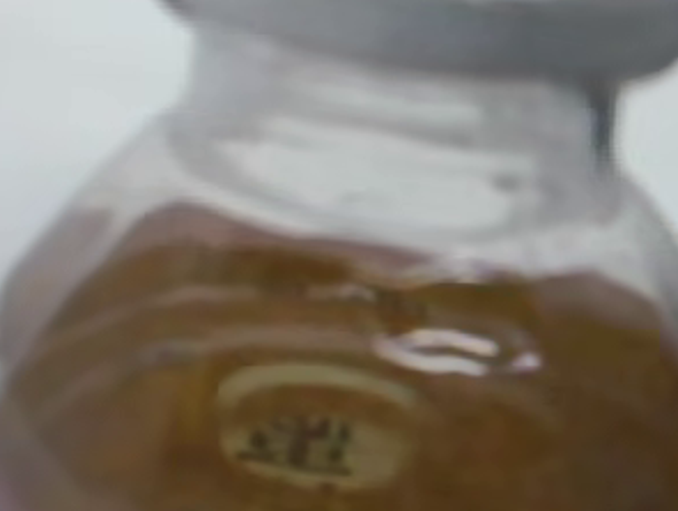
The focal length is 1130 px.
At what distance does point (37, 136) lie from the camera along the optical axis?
0.479m

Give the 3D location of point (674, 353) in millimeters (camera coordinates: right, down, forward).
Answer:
(110, 32, 379)

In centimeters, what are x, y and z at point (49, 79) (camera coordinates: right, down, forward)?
(-13.9, -8.5, 53.5)

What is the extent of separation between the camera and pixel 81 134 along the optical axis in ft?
1.592

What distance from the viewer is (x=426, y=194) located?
18.49 inches

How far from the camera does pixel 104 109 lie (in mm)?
511

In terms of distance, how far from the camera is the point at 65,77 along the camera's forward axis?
539mm

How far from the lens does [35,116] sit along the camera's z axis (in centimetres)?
49.8

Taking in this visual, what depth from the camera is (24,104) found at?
509 millimetres

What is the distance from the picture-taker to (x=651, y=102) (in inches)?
22.02

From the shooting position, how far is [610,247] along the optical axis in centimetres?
43.2
